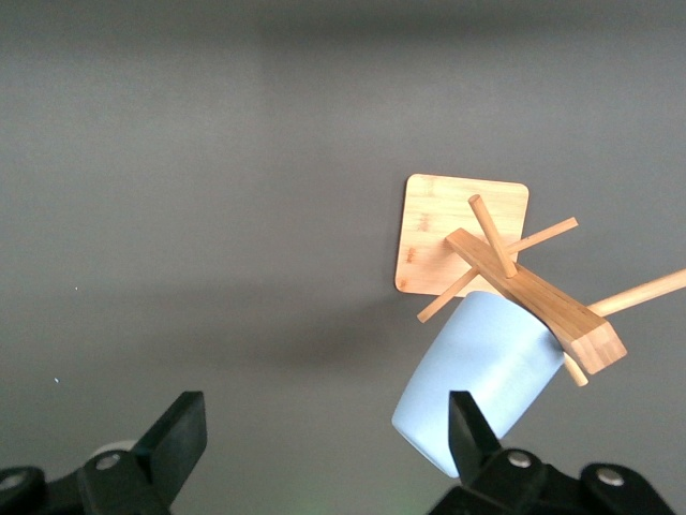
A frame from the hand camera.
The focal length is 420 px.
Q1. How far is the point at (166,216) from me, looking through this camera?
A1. 0.562 m.

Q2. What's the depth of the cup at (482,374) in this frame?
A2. 0.257 m.

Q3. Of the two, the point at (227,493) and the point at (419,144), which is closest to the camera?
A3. The point at (419,144).

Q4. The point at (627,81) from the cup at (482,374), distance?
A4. 0.482 m.

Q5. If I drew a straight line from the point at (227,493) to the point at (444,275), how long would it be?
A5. 0.489 m.

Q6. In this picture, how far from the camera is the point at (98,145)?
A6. 0.542 m.

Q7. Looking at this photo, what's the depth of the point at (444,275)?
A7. 0.566 m.

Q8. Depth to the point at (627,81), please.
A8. 0.520 m.

